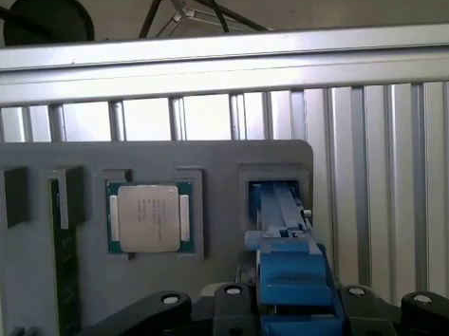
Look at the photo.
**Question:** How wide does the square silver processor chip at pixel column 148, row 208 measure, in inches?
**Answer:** 1.5 inches.

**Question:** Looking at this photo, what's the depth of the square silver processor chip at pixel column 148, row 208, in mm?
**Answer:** 230 millimetres.

